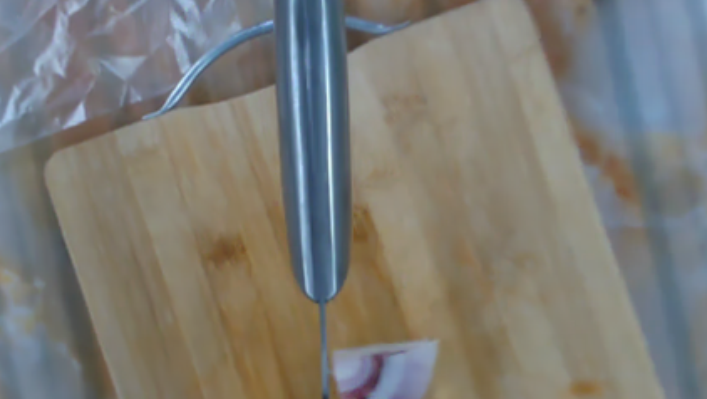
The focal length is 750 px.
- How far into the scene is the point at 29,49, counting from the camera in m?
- Approx. 0.354 m
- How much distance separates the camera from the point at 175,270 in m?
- Approx. 0.350 m
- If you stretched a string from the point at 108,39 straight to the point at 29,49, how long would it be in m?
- Approx. 0.036 m
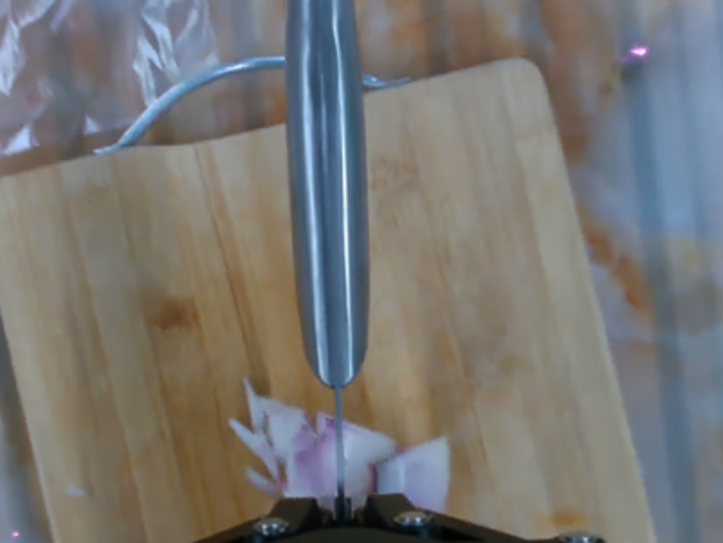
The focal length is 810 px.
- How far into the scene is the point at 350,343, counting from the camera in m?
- Approx. 0.169 m
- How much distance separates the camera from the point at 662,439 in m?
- Approx. 0.341 m
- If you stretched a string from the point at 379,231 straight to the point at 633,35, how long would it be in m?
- Approx. 0.134 m
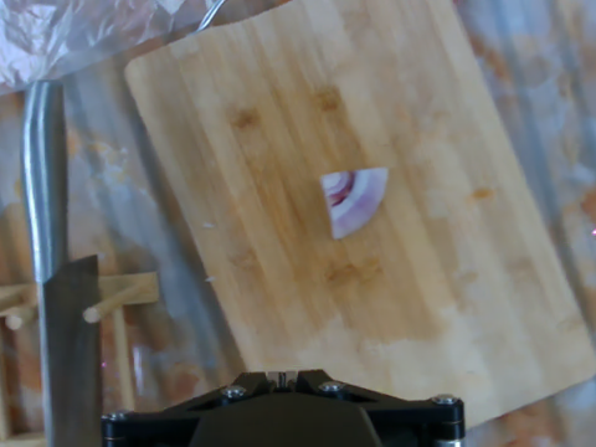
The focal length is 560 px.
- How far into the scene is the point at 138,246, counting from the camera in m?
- Approx. 0.423 m
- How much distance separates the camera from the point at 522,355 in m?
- Approx. 0.410 m
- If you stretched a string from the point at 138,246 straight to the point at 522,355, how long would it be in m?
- Approx. 0.295 m
